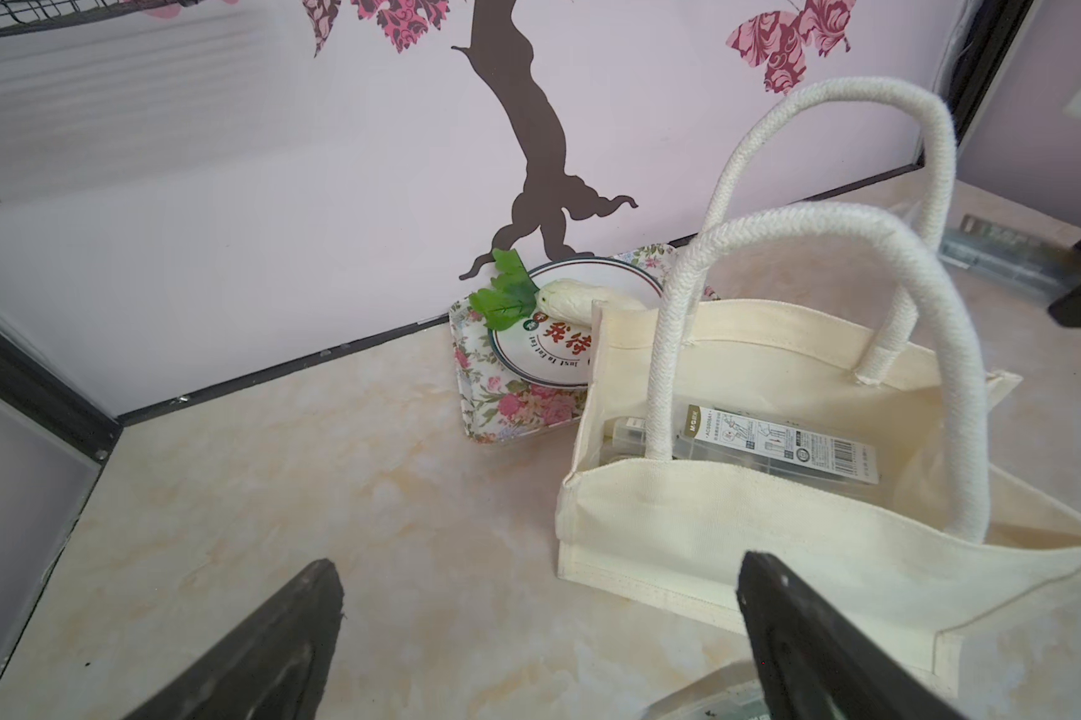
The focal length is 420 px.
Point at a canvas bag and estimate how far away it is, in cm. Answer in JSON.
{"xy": [967, 555], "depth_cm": 17.3}
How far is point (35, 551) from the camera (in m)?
0.41
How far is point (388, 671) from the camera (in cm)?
28.4
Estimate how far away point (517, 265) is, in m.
0.51
